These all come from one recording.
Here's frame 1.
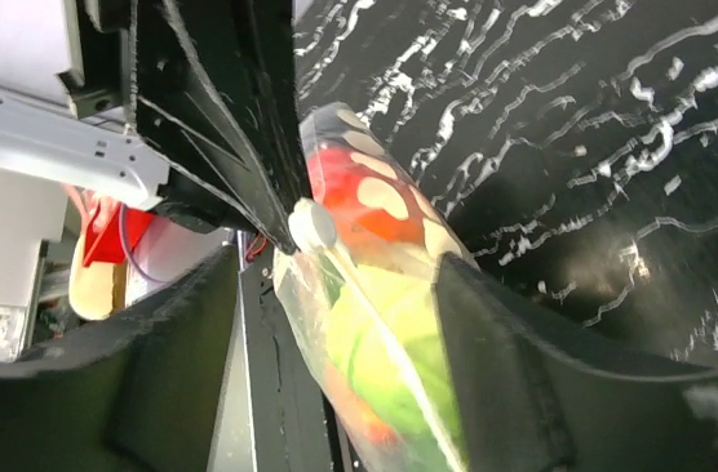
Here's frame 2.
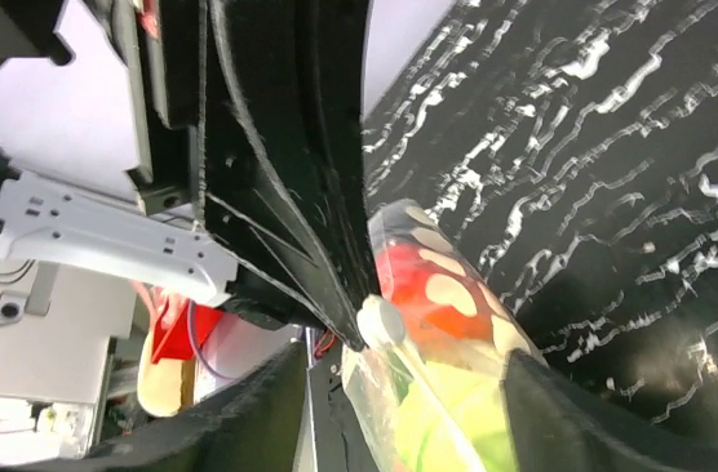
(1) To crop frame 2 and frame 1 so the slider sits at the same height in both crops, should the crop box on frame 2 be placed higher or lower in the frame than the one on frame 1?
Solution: lower
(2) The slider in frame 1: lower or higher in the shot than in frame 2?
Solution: higher
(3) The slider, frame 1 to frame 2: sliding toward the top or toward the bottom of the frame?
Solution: toward the bottom
